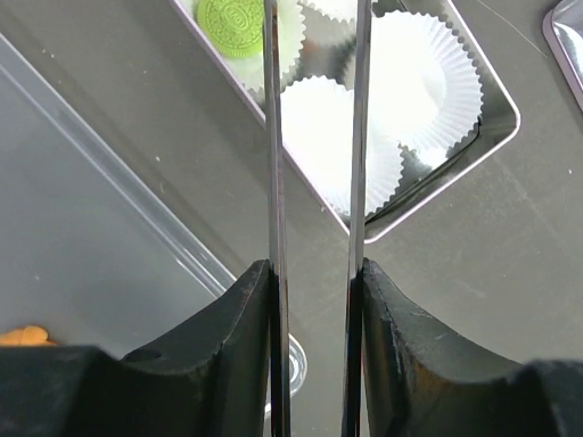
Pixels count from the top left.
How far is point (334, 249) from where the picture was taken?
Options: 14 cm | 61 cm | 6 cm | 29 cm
29 cm
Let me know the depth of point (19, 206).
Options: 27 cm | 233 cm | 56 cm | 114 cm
27 cm
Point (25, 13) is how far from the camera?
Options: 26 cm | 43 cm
26 cm
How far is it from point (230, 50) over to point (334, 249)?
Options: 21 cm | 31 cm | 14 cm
14 cm
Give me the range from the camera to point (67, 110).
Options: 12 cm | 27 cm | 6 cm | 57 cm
27 cm
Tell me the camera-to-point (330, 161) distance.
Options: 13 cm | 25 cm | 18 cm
25 cm
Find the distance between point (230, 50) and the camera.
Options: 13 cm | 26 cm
26 cm
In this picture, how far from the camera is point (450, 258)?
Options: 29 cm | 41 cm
29 cm
